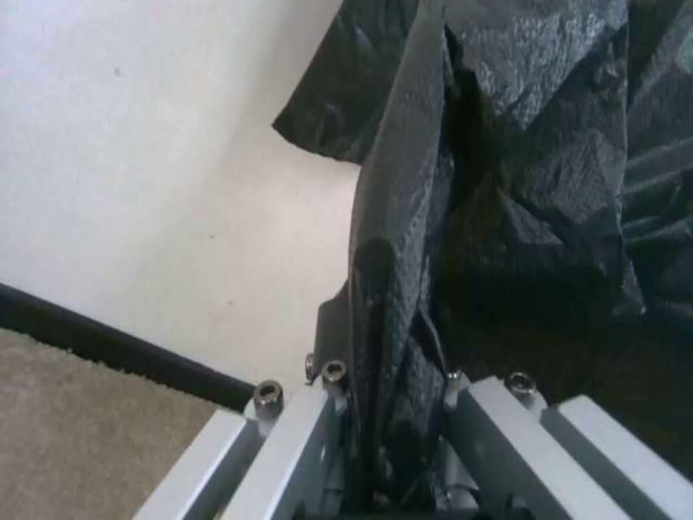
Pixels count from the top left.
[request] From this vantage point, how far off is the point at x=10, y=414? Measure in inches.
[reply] About 16 inches from the camera.
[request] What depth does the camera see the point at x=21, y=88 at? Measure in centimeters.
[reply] 33 centimeters from the camera.
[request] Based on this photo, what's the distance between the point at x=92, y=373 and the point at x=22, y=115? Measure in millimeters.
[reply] Roughly 265 millimeters.
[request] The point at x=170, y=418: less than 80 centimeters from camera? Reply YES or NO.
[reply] YES
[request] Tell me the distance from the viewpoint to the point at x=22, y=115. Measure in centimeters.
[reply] Its depth is about 34 centimeters.
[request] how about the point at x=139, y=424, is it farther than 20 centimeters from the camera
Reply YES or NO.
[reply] YES
